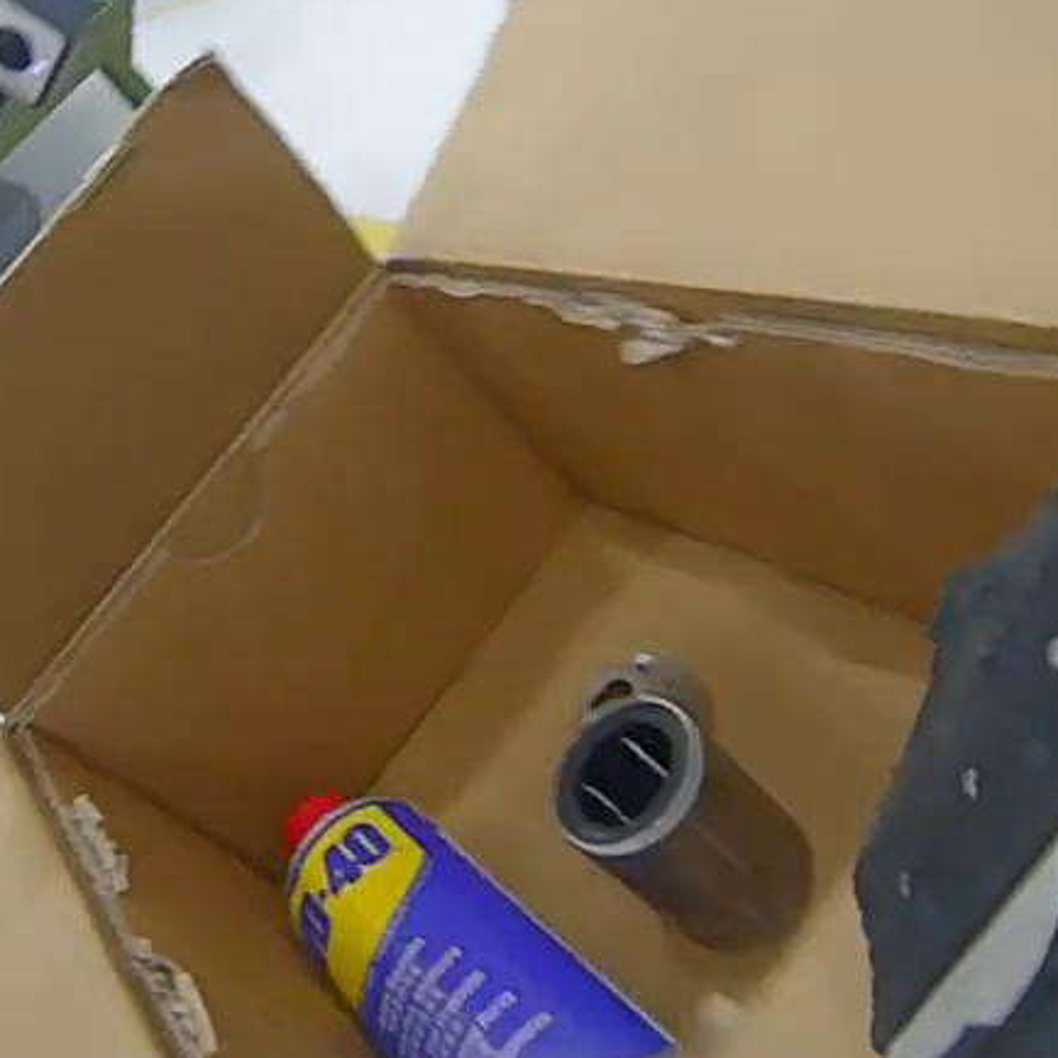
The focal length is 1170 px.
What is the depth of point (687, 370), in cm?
33.7
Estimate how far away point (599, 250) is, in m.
0.346
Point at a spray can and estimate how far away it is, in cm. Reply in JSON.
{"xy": [485, 1017], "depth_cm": 32.5}
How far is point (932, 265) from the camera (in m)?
0.247
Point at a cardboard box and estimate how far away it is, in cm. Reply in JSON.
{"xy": [822, 238], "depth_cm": 27.7}
